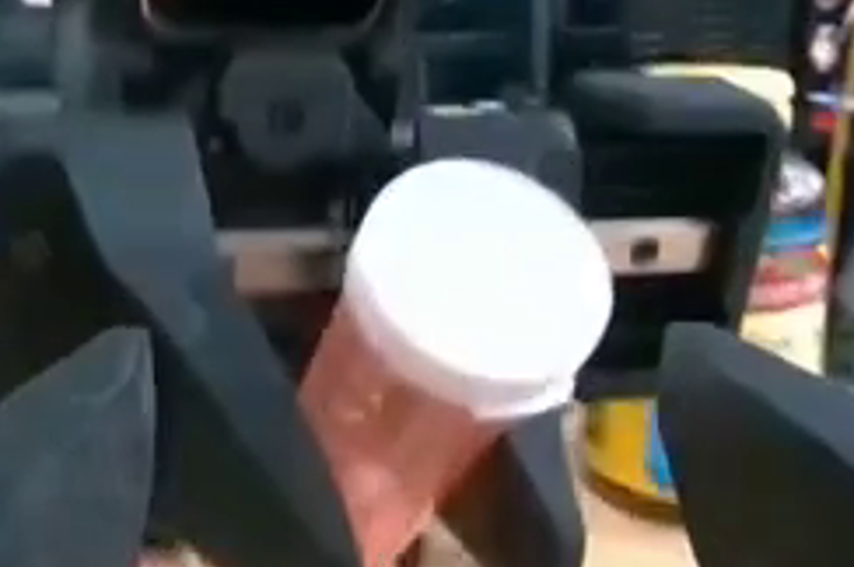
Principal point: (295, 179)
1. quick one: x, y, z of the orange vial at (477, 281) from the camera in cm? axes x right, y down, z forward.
(1.6, 1.0, 11.1)
